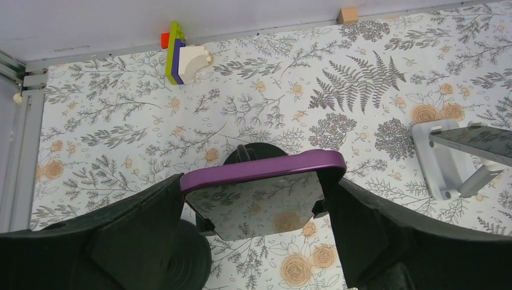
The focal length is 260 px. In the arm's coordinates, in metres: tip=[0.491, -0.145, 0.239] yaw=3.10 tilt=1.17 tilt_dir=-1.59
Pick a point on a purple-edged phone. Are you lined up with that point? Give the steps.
Purple-edged phone: pixel (256, 196)
Spot straight below the gripper: (253, 180)
Gap right in the picture ≈ 0.003 m
Gap up in the picture ≈ -0.011 m
Picture right, in the arm's axes = (cos(yaw), sin(yaw)) = (cos(3.10), sin(3.10)) = (-0.999, 0.042)
Picture up, in the arm's axes = (-sin(yaw), cos(yaw)) = (-0.042, -0.999)
Move = gap right × picture right + gap up × picture up = 0.003 × (-0.999, 0.042) + (-0.011) × (-0.042, -0.999) = (-0.003, 0.011) m
New position = tip + move = (0.491, -0.145) + (-0.003, 0.011) = (0.488, -0.134) m
Distance to move = √((-0.003)² + 0.011²) = 0.011 m
Lined up (within 0.02 m)? 0.011 < 0.02, so yes
